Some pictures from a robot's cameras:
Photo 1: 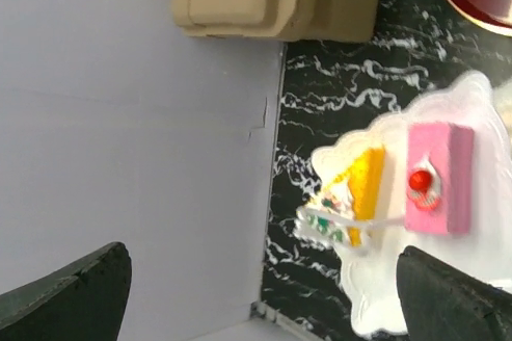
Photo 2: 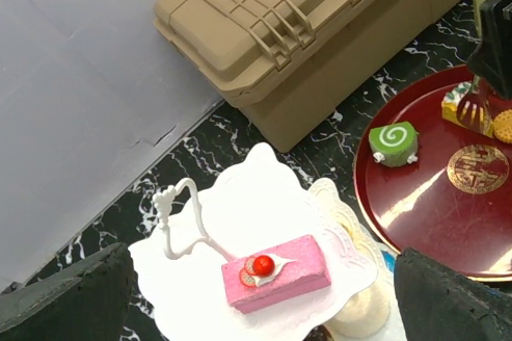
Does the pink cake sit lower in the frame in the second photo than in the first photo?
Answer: yes
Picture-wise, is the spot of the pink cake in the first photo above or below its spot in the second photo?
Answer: above
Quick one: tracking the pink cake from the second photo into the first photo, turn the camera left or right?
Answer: right
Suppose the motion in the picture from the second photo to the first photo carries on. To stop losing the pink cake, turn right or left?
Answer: right
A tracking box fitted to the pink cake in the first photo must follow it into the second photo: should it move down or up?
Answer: down
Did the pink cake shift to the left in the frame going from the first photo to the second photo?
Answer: yes
